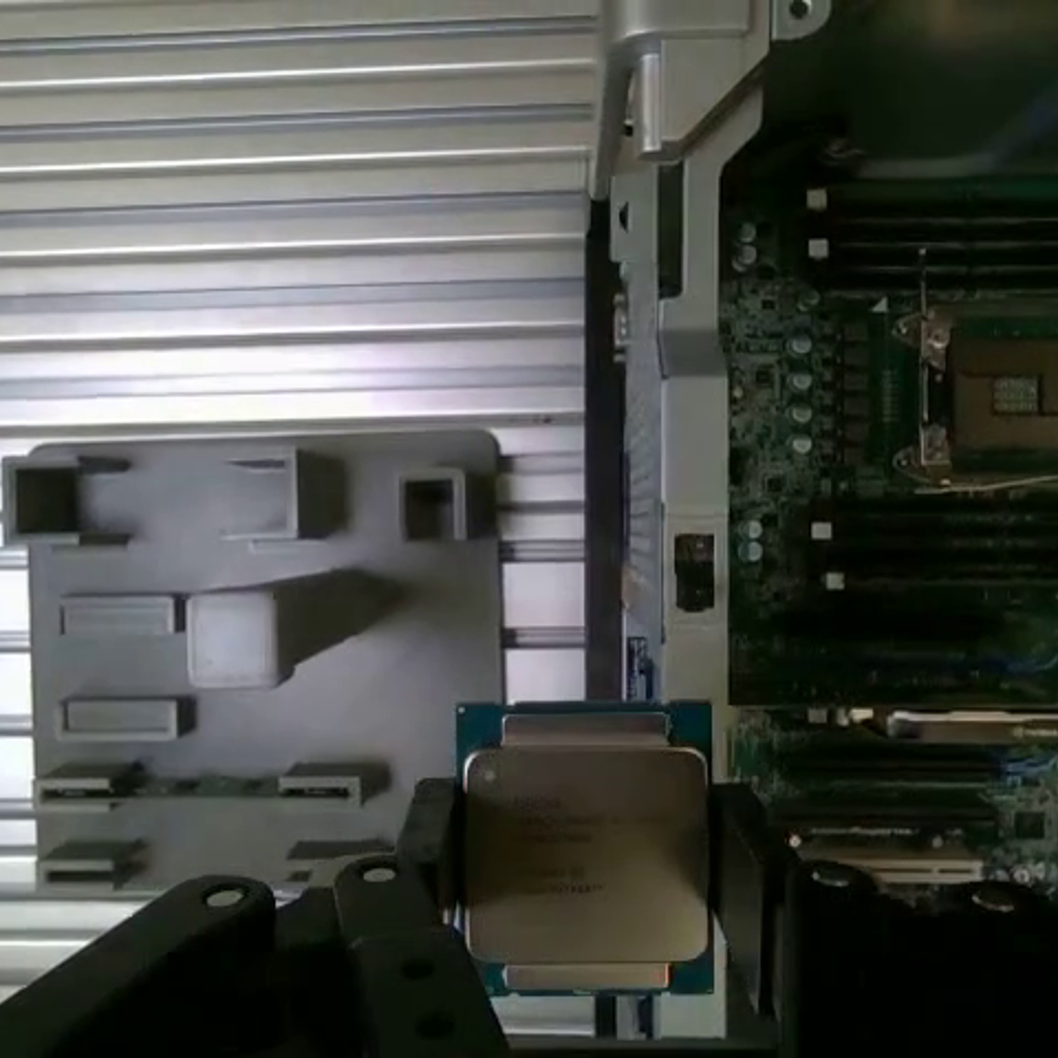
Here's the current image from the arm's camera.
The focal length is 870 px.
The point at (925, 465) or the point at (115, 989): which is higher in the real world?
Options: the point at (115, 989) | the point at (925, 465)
the point at (115, 989)
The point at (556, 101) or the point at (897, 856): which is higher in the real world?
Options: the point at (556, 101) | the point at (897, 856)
the point at (897, 856)
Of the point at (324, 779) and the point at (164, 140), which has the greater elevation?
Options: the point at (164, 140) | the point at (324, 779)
the point at (324, 779)
